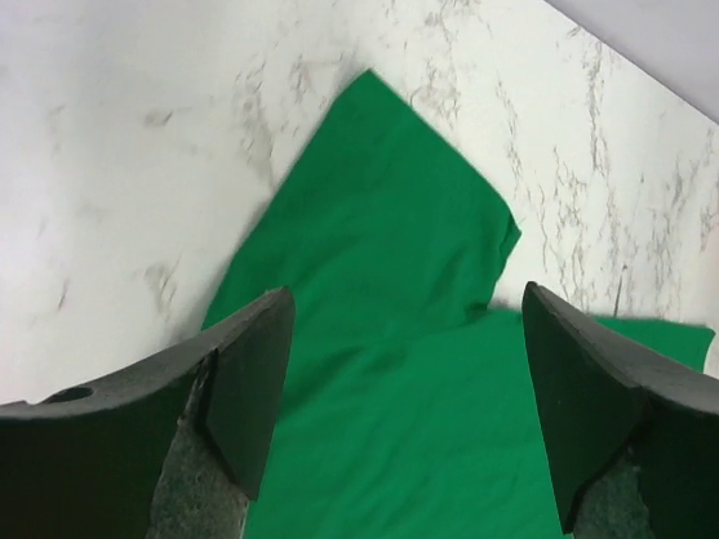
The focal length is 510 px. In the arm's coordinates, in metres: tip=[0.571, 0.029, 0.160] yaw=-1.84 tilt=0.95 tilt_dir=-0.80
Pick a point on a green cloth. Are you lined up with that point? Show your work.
Green cloth: at (408, 435)
Spot straight below the gripper: (255, 247)
Gap right in the image ≈ 0.098 m
Gap up in the image ≈ -0.134 m
Image right, in the arm's axes = (cos(yaw), sin(yaw)) = (cos(-1.84), sin(-1.84)) = (-0.266, -0.964)
Image up, in the arm's axes = (-sin(yaw), cos(yaw)) = (0.964, -0.266)
Move = gap right × image right + gap up × image up = 0.098 × (-0.266, -0.964) + (-0.134) × (0.964, -0.266) = (-0.155, -0.059) m
Target = tip + move = (0.571, 0.029) + (-0.155, -0.059) = (0.416, -0.030) m
Length of the move = √((-0.155)² + (-0.059)²) = 0.166 m
Lined up (within 0.02 m)? 0.166 ≥ 0.02, so no
